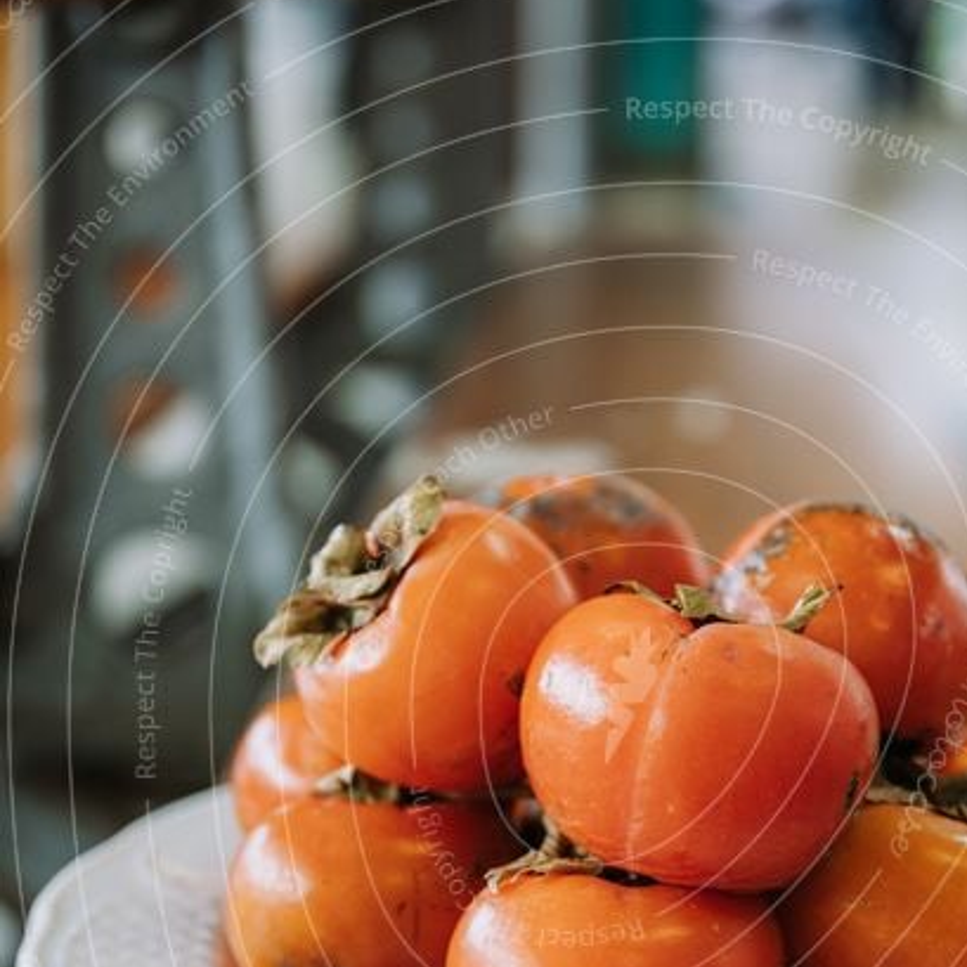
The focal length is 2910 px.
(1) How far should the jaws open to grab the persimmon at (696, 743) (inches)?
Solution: 2.7 in
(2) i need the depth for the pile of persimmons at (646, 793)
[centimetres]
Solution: 57.5 cm
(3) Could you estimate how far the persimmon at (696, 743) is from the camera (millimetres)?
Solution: 573 mm
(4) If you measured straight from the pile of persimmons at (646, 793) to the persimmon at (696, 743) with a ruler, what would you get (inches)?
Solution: 0.6 in
